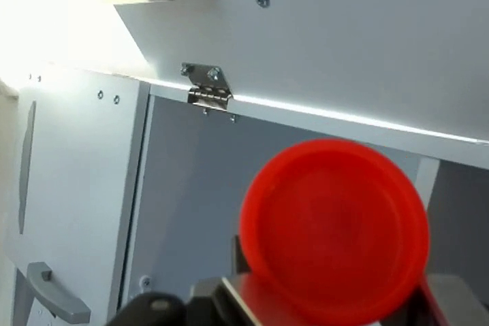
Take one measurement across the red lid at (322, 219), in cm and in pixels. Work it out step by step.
Physical span ≈ 4.7 cm
Edges: (261, 168), (410, 294)
Span in the image = √((410 - 261)² + (294 - 168)²) = 195 px
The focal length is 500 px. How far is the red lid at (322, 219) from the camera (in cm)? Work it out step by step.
Depth = focal length · physical span / span in the image = 500 · 4.7 / 195 = 12.1 cm
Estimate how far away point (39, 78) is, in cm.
57.9
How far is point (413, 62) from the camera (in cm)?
20.5
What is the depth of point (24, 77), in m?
0.62
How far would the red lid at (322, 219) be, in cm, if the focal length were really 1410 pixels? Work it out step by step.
Depth = focal length · physical span / span in the image = 1410 · 4.7 / 195 = 34.0 cm
